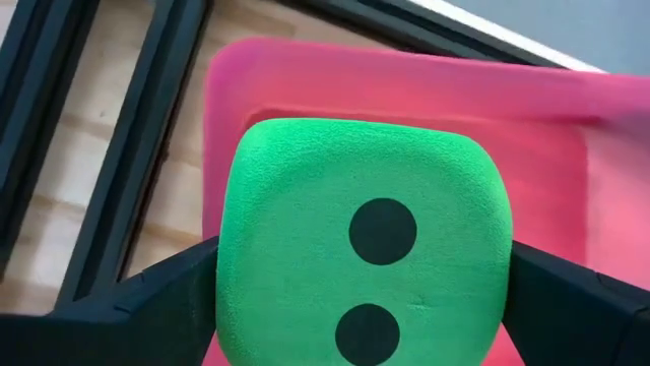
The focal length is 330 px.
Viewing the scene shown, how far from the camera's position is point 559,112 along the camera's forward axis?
0.20 meters

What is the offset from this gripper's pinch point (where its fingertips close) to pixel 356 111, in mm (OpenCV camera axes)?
(7, -63, 85)

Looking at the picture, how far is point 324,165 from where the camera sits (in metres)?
0.08

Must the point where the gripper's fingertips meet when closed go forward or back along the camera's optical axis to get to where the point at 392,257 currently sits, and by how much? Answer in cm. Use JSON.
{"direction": "back", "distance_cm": 2.9}

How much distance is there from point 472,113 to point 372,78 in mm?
81

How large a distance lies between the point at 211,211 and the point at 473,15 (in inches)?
8.01

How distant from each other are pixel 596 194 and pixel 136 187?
0.953 feet

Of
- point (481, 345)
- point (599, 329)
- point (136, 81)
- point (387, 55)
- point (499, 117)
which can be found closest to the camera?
point (599, 329)

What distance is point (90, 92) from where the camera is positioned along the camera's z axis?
173mm

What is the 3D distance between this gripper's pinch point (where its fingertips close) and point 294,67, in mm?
85

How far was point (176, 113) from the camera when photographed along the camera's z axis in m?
0.18

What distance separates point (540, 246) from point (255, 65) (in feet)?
0.70

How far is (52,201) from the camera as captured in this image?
169mm

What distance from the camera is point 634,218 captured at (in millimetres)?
232

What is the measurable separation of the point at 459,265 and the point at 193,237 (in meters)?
0.15

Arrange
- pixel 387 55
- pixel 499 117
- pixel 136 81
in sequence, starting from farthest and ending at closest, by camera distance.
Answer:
pixel 499 117 → pixel 136 81 → pixel 387 55

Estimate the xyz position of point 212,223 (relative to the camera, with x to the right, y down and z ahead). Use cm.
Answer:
(-4.4, 1.4, 12.6)

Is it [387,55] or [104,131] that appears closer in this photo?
[387,55]

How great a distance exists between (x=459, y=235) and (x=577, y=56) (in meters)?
0.23

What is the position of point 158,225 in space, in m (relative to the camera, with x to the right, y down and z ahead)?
(-0.092, 0.021, 0.179)

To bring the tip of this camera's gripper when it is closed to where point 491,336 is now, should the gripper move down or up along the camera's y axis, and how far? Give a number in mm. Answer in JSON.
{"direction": "down", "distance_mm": 20}

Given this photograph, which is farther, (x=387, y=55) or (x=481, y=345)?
(x=387, y=55)

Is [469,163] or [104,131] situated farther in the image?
[104,131]

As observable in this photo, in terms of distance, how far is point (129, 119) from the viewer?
161 millimetres

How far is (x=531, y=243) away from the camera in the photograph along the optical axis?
21.9 centimetres

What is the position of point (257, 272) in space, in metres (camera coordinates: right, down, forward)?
(-0.017, 0.021, 0.078)

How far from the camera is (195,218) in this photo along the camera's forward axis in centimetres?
18.2
